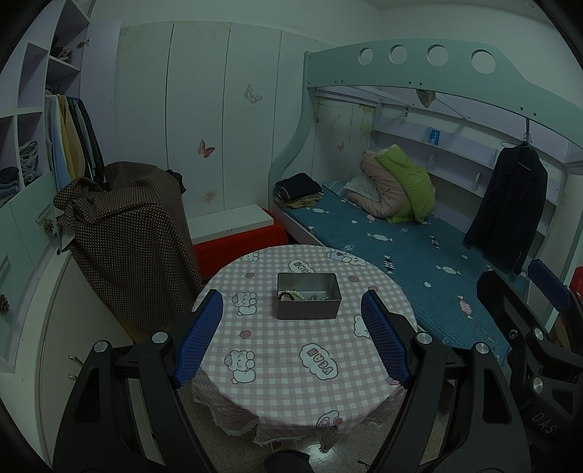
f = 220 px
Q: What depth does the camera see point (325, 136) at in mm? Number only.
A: 1805
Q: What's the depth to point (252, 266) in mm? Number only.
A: 657
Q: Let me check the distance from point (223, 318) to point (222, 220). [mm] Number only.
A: 1144
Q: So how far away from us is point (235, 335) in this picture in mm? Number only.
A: 447
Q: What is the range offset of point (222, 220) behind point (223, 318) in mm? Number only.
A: 1053
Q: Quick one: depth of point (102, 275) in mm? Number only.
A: 682
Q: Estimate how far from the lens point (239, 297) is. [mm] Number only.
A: 548
